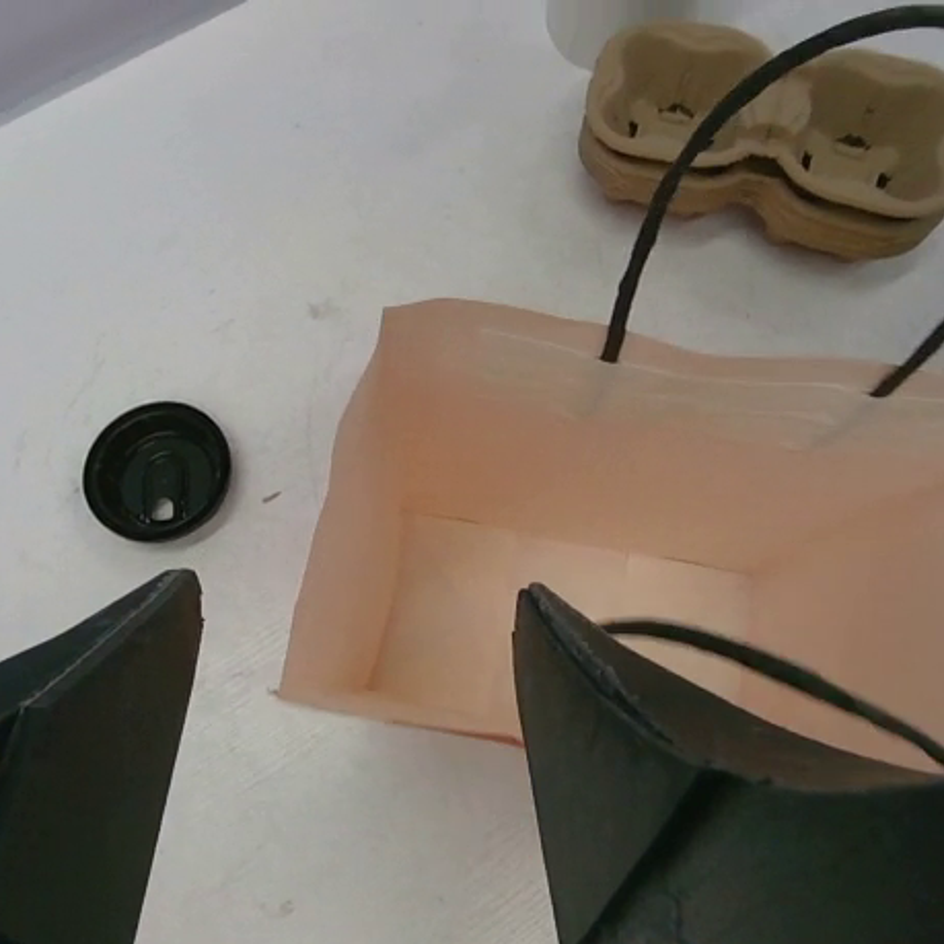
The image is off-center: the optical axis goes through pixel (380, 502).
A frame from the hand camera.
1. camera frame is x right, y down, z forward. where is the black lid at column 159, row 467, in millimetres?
(-136, -22, 499)
